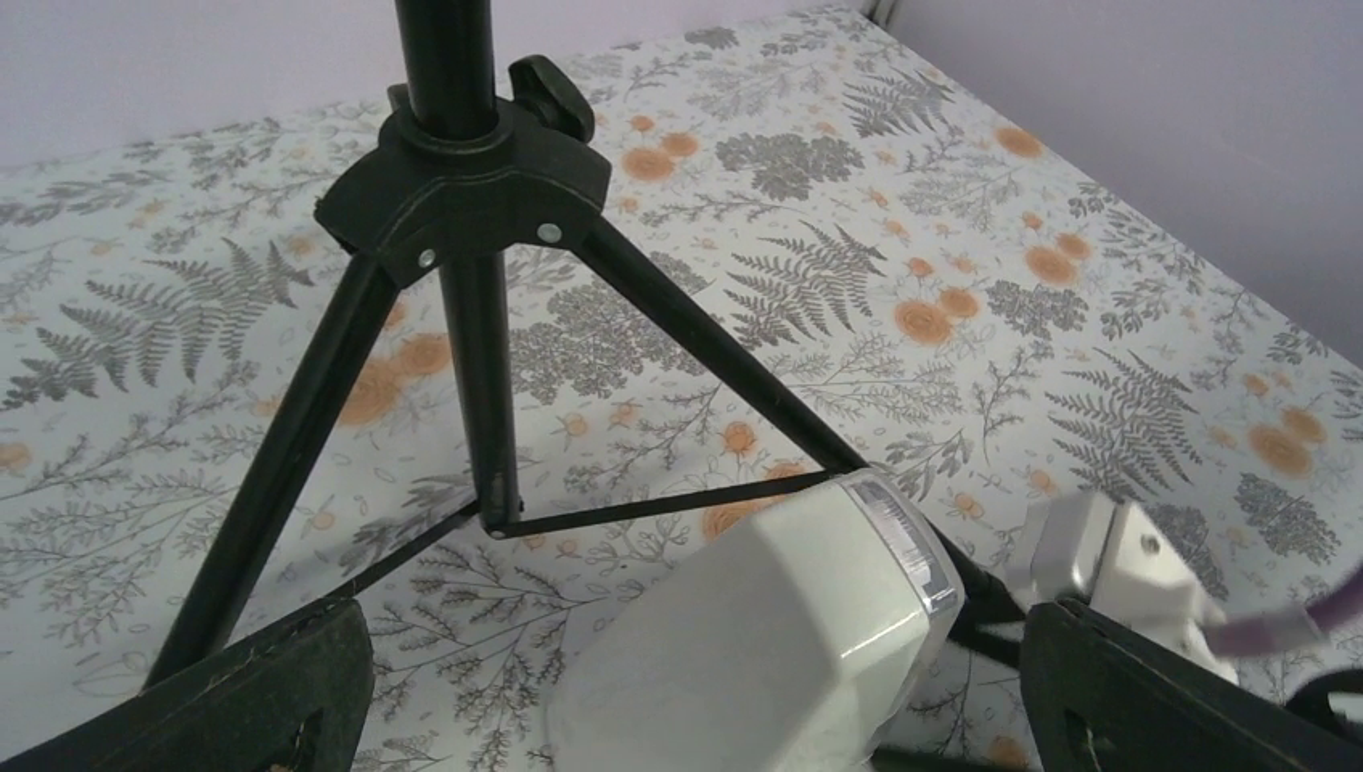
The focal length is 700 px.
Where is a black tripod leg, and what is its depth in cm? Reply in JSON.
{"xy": [367, 293], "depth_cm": 16.1}
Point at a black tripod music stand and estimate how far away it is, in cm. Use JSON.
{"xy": [479, 180], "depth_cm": 15.9}
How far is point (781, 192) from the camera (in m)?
0.546
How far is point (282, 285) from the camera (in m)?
0.414
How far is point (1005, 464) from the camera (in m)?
0.421
